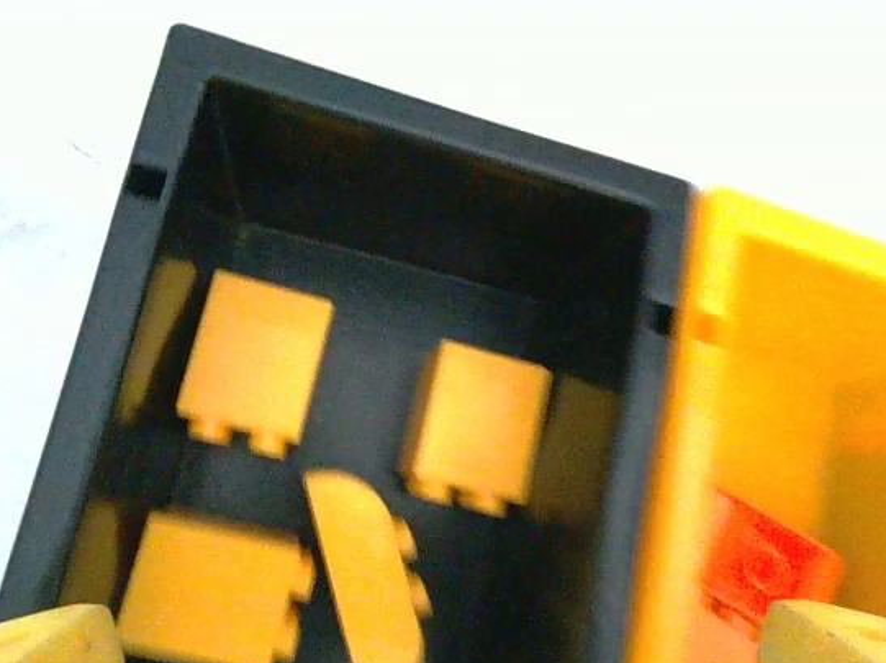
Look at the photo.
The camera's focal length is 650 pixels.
Suppose the yellow lego @ (257, 351) gets flicked horizontally so it leaves the picture as soon as possible. Does it go right or left?
Left
Should the camera pan left to bring the yellow lego @ (257, 351) to the centre of the shot?
Yes
To get farther from the yellow brick @ (215, 588), which way should the gripper slide sideways in the camera's view, right or left?
Right
If one arm comes in from the left edge of the photo and another from the right, which arm is nearer to the yellow brick @ (215, 588), left or right?
Left
